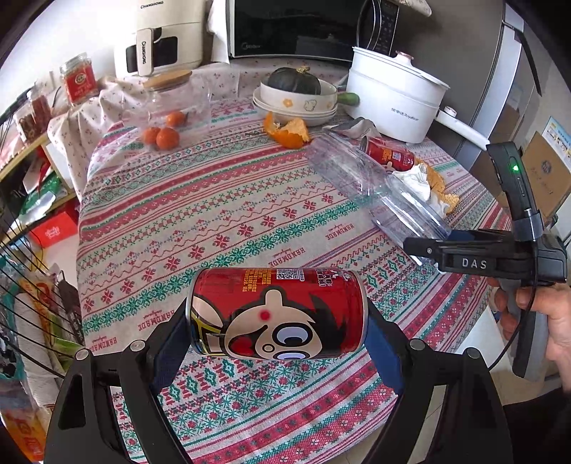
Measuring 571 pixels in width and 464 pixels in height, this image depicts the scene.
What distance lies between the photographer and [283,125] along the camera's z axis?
1.191 feet

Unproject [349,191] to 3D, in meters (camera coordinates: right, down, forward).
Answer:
(0.090, -0.064, 0.267)

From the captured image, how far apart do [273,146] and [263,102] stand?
0.356 feet

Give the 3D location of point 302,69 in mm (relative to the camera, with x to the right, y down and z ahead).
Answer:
(42, -311, 307)

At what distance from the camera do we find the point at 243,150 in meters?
0.325

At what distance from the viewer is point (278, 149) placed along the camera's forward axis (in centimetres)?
33.4

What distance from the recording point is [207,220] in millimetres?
240

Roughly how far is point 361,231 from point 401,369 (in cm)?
21.0

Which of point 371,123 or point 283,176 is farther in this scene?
point 371,123

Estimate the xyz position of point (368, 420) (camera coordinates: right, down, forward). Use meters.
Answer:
(0.077, 0.154, 0.130)

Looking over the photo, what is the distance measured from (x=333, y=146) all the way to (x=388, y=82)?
8.75 inches

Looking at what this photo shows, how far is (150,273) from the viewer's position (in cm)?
19.5

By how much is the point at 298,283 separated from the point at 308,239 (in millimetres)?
150

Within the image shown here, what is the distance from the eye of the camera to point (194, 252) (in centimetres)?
21.5

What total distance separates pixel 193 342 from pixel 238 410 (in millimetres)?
101

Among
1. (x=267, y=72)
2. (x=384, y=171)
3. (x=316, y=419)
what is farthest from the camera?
(x=267, y=72)

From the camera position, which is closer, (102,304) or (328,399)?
(328,399)

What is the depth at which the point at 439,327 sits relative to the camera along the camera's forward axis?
0.179m

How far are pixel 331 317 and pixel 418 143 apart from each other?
537 mm

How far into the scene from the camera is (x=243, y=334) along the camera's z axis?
8.2cm

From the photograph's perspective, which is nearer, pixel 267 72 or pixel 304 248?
pixel 304 248

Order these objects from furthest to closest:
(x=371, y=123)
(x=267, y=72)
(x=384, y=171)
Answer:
(x=267, y=72) → (x=371, y=123) → (x=384, y=171)

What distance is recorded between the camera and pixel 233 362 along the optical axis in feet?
0.520
